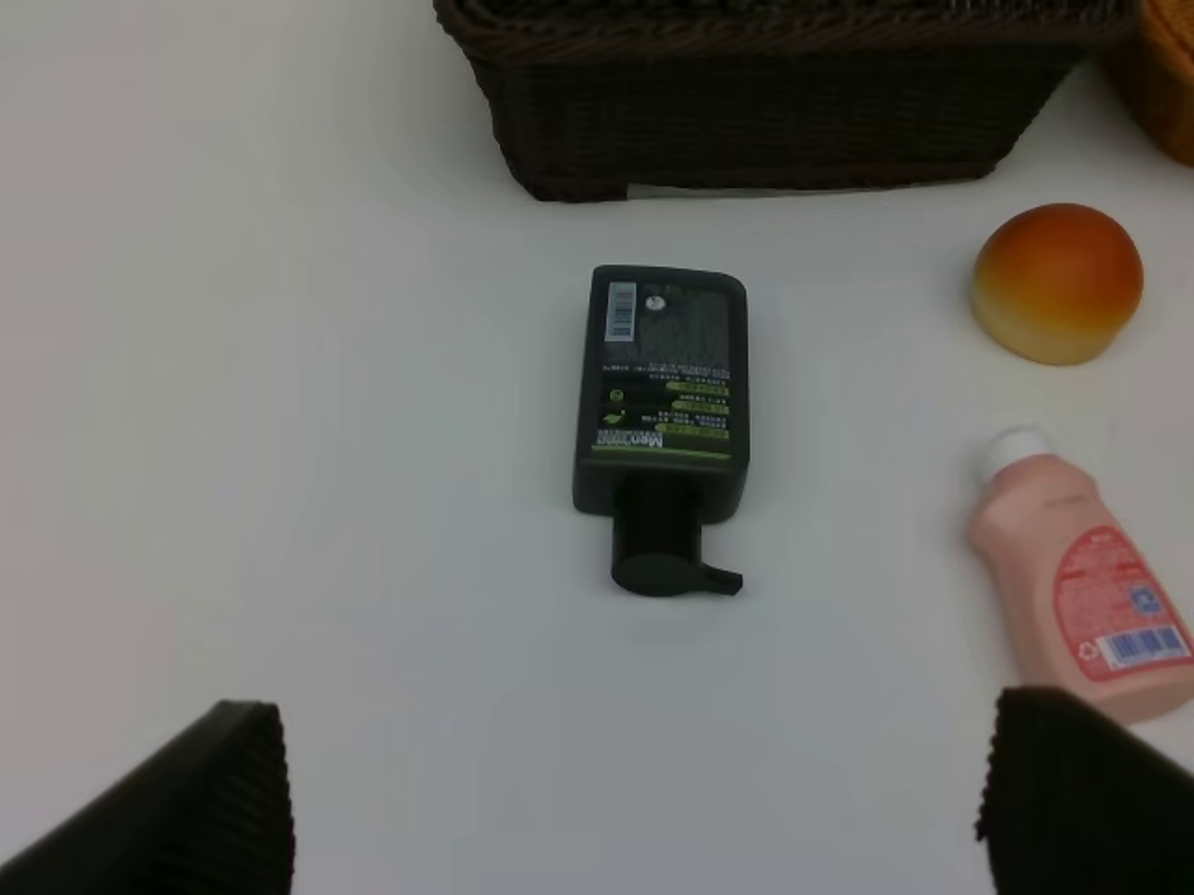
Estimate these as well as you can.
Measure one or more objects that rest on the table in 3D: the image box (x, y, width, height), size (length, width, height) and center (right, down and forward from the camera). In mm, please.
1. black pump bottle: [573, 267, 177, 330]; [134, 62, 37]; [24, -7, 433] mm
2. brown bread bun: [972, 205, 172, 160]; [62, 41, 54]; [189, -65, 475] mm

